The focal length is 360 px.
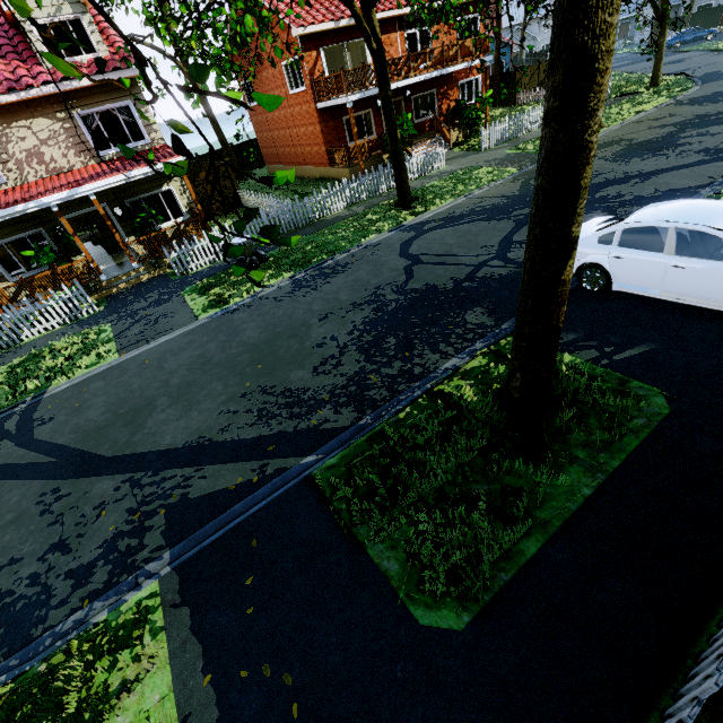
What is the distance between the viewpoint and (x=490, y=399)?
5.47 m

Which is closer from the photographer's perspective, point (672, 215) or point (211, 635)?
point (211, 635)

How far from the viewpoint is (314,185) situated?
20.9m

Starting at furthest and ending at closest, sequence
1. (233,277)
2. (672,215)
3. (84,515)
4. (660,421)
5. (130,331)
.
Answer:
1. (233,277)
2. (130,331)
3. (672,215)
4. (84,515)
5. (660,421)

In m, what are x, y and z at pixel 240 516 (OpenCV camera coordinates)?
(-1.73, 2.21, 5.14)

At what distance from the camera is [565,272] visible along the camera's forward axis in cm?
381

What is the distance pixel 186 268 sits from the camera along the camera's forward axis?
13.7 metres

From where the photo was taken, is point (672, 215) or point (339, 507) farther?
point (672, 215)

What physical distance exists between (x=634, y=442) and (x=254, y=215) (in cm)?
518

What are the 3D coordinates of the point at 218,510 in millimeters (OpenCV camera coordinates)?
(-2102, 2185, 5316)

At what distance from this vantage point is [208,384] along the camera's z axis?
7.86 meters

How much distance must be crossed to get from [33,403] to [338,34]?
20.9 metres

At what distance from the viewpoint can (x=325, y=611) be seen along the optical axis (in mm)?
3871

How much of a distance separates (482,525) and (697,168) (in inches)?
564

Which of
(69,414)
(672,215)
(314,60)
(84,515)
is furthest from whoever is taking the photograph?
(314,60)

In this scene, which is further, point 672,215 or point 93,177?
point 93,177

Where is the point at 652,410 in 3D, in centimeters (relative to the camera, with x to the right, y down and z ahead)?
(395, 67, 491)

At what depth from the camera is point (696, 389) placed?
5008mm

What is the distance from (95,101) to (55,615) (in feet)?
53.3

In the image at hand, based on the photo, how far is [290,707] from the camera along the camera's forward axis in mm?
3309

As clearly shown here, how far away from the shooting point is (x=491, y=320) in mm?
7531

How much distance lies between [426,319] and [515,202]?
7555mm

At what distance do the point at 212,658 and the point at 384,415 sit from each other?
374 cm
